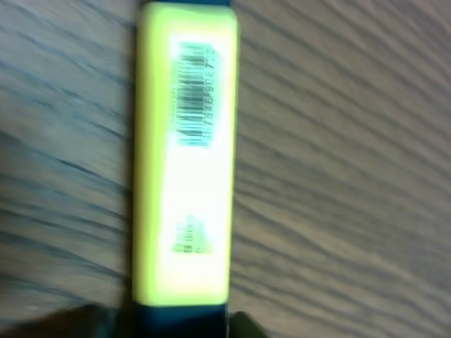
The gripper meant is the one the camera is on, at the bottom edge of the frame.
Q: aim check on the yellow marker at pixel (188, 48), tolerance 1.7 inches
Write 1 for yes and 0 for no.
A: 0
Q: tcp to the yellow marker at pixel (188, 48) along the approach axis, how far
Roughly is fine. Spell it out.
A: one inch
